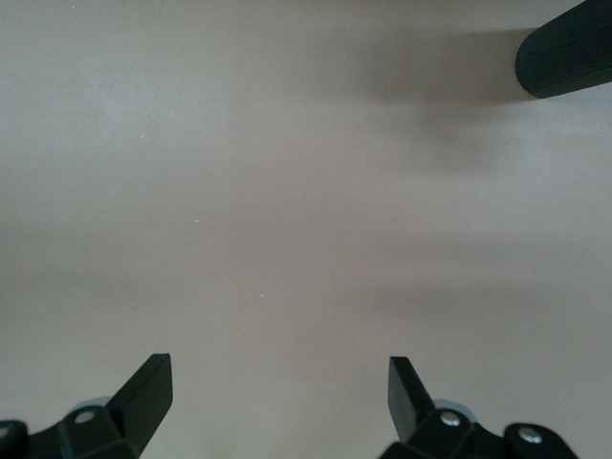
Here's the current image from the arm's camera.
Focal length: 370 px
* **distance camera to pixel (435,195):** 55 centimeters
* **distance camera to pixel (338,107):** 52 centimeters
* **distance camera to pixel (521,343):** 59 centimeters
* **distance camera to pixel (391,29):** 50 centimeters
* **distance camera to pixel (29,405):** 62 centimeters
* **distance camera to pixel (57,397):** 62 centimeters
